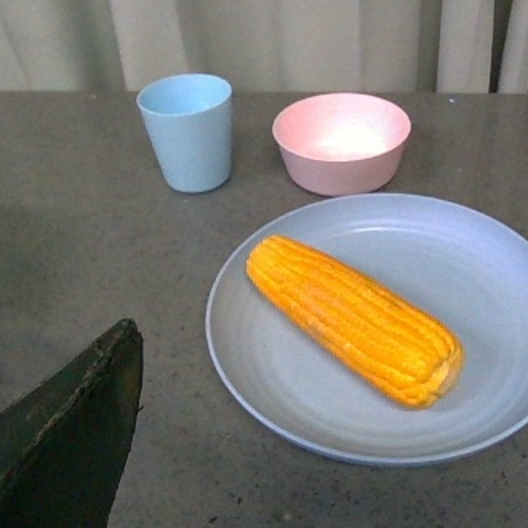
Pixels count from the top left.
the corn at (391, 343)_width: 5.0 centimetres
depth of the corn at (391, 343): 35.1 centimetres
